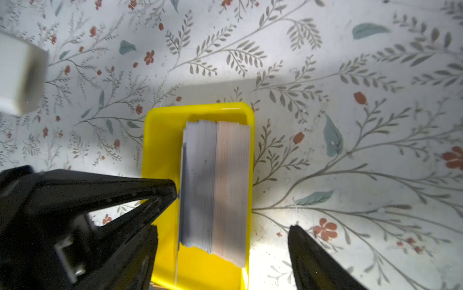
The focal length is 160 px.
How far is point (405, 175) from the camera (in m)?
0.110
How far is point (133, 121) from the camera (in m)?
0.202
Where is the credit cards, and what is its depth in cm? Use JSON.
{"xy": [215, 180], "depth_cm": 11.1}
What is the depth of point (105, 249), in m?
0.111
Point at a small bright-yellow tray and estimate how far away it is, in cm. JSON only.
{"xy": [160, 140], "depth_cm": 15.2}
